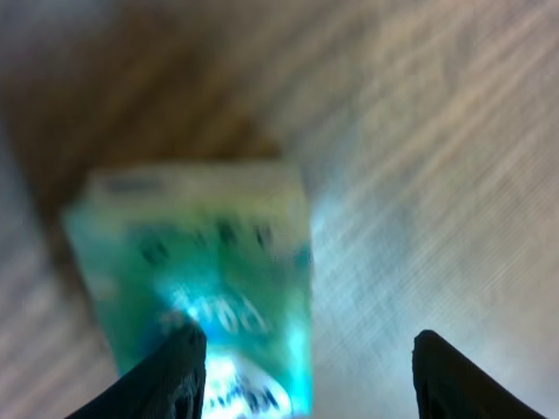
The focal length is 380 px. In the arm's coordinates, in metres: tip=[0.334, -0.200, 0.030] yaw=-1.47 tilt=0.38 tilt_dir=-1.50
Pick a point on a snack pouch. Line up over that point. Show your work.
Snack pouch: pixel (188, 234)
Spot straight below the gripper: (311, 335)
Error right in the picture ≈ -0.025 m
Error up in the picture ≈ 0.032 m
Picture right, in the arm's axes = (cos(yaw), sin(yaw)) = (cos(-1.47), sin(-1.47)) = (0.101, -0.995)
Picture up, in the arm's axes = (-sin(yaw), cos(yaw)) = (0.995, 0.101)
Move = error right × picture right + error up × picture up = -0.025 × (0.101, -0.995) + 0.032 × (0.995, 0.101) = (0.029, 0.028) m
New position = tip + move = (0.334, -0.200) + (0.029, 0.028) = (0.363, -0.172) m
Length of the move = √(0.029² + 0.028²) = 0.040 m
Lined up already (within 0.02 m)? 0.040 ≥ 0.02, so no
